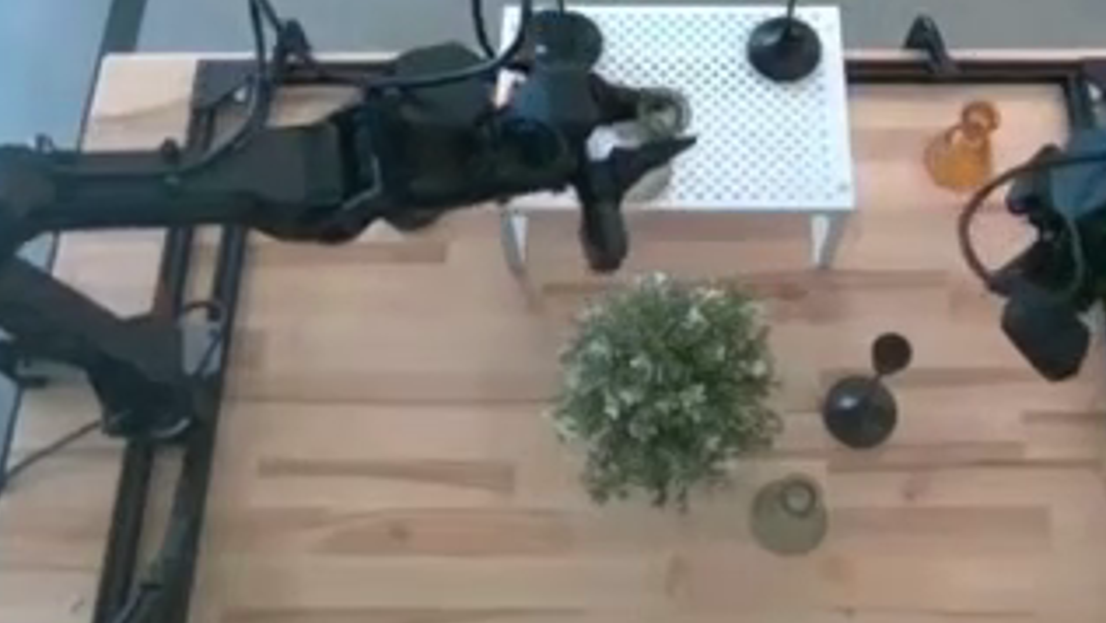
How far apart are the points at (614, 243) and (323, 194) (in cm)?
18.6
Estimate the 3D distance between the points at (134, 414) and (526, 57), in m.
0.478
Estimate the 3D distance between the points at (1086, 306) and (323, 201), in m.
0.519
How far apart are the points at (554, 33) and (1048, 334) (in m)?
0.386
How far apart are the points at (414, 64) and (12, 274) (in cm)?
33.2
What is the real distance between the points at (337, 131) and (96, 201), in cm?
14.9
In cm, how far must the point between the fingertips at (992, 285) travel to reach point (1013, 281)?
3.8
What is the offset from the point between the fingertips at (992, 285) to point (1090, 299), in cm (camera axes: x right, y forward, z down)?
4.3, -8.1, 0.6
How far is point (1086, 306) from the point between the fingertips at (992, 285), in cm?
9.4
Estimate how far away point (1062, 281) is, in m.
0.774
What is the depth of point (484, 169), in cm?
73.3
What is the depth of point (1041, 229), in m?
0.734
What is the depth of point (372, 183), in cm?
69.9
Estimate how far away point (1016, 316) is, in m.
0.733
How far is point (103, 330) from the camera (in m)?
0.856
